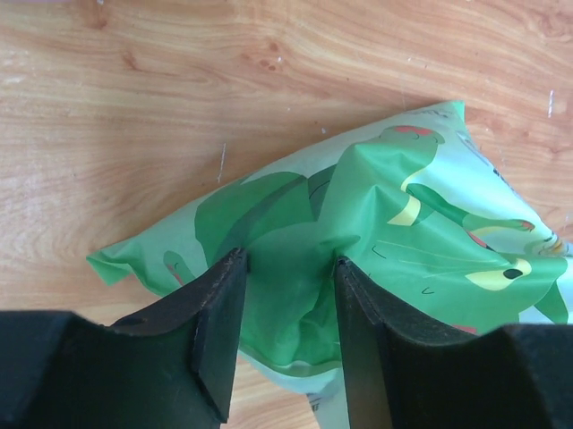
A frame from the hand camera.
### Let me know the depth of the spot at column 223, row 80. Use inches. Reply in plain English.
Depth: 7.5 in.

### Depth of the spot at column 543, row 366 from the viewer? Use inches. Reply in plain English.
Estimated at 1.3 in.

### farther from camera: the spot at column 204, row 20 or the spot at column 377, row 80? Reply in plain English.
I think the spot at column 377, row 80.

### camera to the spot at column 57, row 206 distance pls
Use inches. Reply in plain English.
Looks like 6.4 in.

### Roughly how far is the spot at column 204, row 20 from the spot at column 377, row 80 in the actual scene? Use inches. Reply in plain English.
Just about 4.7 in.

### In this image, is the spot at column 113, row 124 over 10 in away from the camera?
No

